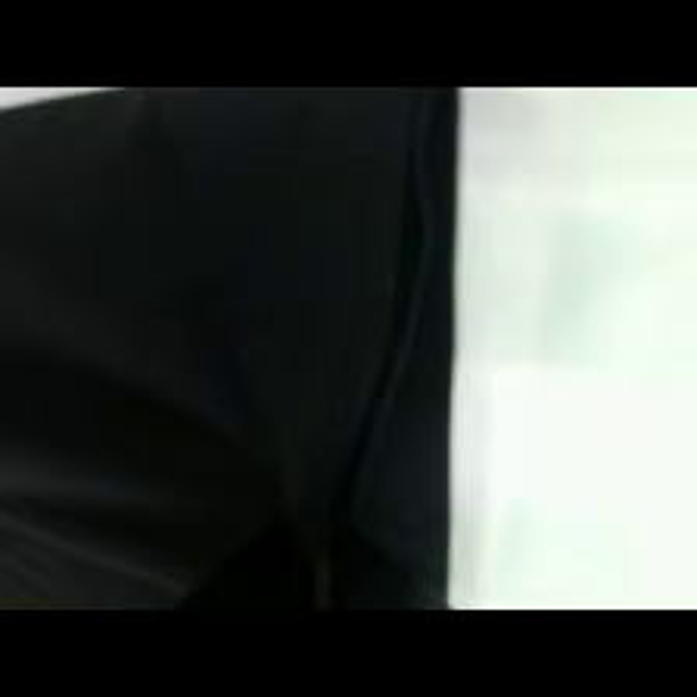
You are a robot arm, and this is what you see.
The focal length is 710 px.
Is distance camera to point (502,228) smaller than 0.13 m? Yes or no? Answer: no
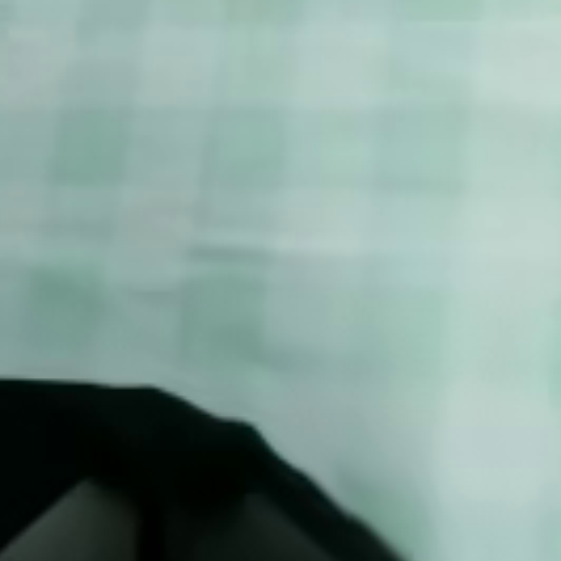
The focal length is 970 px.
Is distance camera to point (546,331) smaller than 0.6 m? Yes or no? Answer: yes
